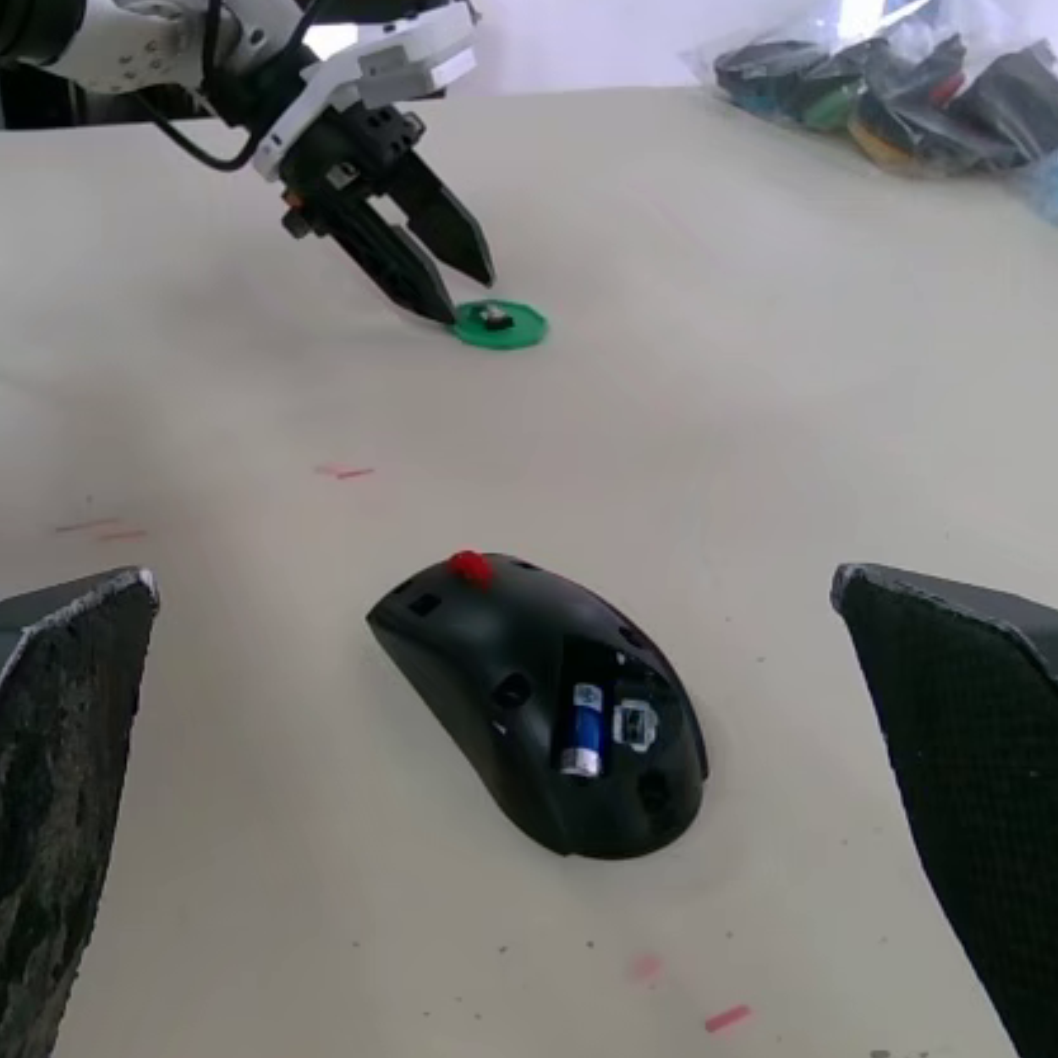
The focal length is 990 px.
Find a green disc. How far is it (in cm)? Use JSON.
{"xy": [483, 328], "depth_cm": 46.3}
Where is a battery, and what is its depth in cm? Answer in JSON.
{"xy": [584, 757], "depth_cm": 24.2}
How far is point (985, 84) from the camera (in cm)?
67.6
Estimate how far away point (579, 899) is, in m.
0.231
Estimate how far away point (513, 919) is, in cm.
22.7
